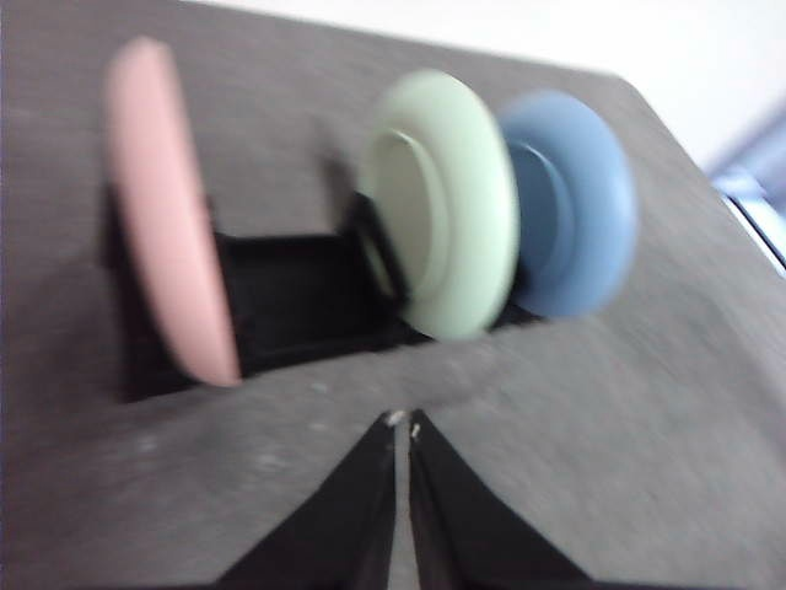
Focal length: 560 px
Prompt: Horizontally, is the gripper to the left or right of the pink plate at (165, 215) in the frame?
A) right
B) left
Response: A)

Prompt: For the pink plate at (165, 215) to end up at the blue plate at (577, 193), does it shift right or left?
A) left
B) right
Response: B)

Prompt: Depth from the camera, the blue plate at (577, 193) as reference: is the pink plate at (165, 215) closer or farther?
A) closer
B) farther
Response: A)

